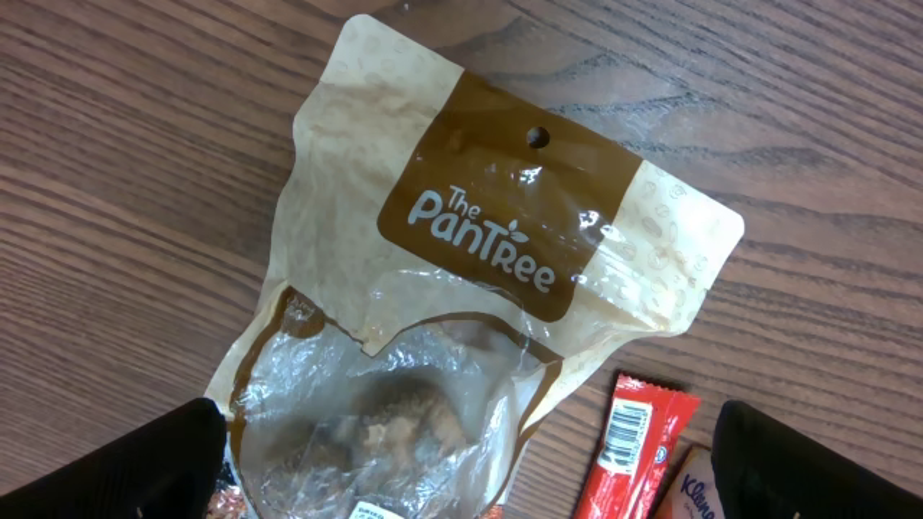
Prompt: To move the printed barcode at pixel (629, 417) farther from the frame's centre, would a left or right pan of the camera help?
Response: left

Prompt: Seen through the back of a slide of this image, which side holds the printed barcode at pixel (629, 417), left or right?
Response: left

